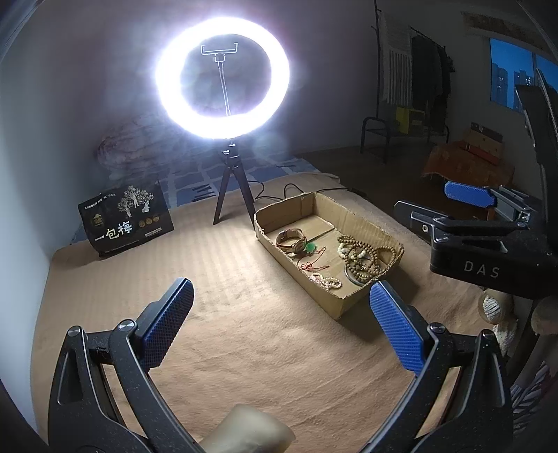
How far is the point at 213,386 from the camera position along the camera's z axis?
21.3 cm

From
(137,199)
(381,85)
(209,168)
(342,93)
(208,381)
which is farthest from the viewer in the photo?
(342,93)

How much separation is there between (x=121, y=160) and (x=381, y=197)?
5.043ft

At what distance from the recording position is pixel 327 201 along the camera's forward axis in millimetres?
473

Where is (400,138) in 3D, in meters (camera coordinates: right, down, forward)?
(1.474, -0.988, 2.185)

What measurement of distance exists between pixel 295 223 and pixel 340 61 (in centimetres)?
190.2

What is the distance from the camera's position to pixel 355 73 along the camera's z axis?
1.662m

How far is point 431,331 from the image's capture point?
0.201 feet

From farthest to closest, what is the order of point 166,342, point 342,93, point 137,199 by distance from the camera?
point 342,93 > point 137,199 > point 166,342

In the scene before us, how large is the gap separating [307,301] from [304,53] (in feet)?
6.301

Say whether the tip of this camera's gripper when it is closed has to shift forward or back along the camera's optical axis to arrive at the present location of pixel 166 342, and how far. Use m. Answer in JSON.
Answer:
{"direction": "back", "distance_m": 0.056}

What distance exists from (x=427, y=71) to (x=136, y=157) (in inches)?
102.71

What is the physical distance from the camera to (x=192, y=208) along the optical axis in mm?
590

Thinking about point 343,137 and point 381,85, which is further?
point 343,137

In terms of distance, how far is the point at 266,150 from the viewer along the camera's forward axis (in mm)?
1071

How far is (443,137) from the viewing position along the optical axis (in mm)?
2195

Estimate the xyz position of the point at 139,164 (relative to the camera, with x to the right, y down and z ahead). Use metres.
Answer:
(-0.756, -0.300, 0.951)

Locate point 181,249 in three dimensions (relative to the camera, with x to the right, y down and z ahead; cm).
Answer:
(-22.3, 6.7, 44.7)

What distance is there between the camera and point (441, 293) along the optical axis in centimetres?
30.1

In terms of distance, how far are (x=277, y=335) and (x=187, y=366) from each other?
0.145m

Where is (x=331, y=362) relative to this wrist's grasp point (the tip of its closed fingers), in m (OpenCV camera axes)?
(0.071, 0.160, 0.110)

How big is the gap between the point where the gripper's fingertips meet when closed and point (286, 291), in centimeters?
23.4

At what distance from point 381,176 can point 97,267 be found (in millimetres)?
1726

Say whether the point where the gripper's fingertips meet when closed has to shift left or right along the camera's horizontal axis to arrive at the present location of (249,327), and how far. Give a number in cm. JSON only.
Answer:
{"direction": "left", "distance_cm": 4.6}

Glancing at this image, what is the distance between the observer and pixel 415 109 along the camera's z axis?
169.5cm

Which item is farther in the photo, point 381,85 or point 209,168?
point 381,85

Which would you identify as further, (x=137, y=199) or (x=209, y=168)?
(x=209, y=168)
